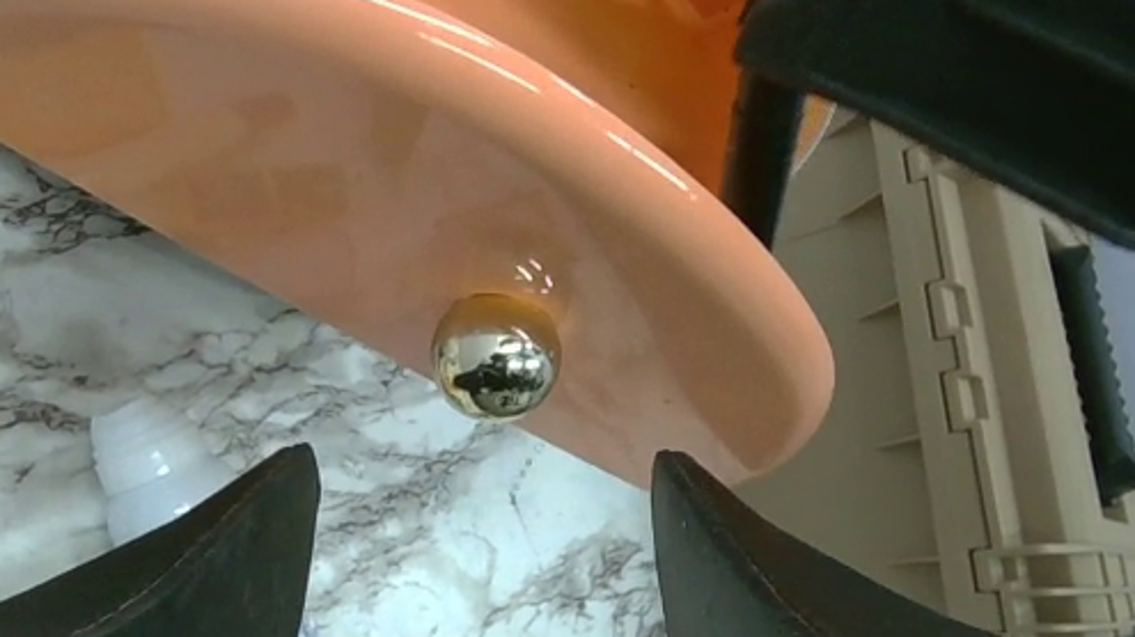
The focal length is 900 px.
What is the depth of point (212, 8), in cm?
10.5
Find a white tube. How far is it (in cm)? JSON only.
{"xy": [161, 461], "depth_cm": 28.2}
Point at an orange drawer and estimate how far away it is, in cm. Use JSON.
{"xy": [244, 97], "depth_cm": 11.8}
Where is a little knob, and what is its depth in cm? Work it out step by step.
Pixel: (496, 358)
Edge pixels: (432, 357), (560, 357)
Size in pixels = 560 - 432 = 128 px
True size: about 2.2 cm
Depth = focal length * true size / size in pixels = 900 * 2.2 / 128 = 15.5 cm
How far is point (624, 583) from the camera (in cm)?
50.6
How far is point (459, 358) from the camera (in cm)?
15.3
